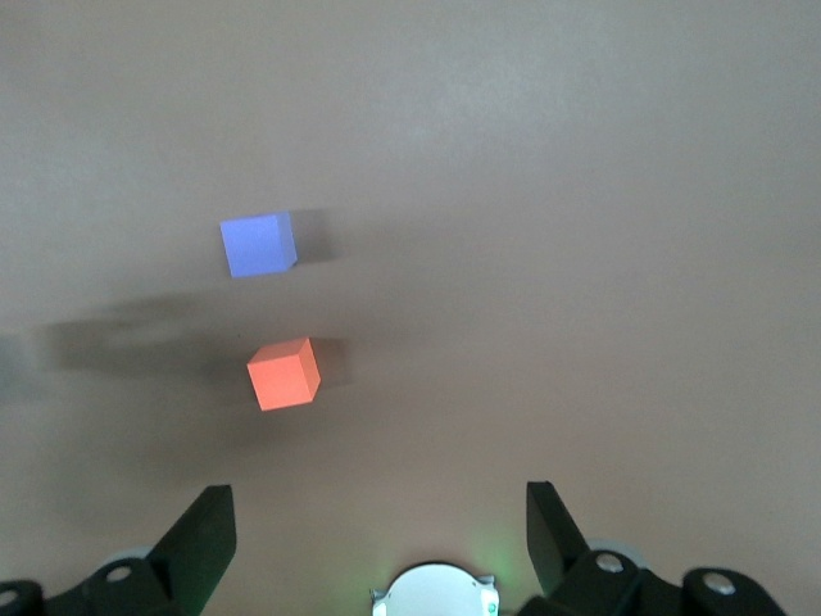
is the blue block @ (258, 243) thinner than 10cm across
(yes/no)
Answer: Yes.
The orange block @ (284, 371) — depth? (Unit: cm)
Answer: 56.5
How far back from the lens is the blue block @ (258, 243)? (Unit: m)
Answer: 0.523
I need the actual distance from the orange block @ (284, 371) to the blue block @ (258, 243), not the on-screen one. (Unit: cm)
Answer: 14.8
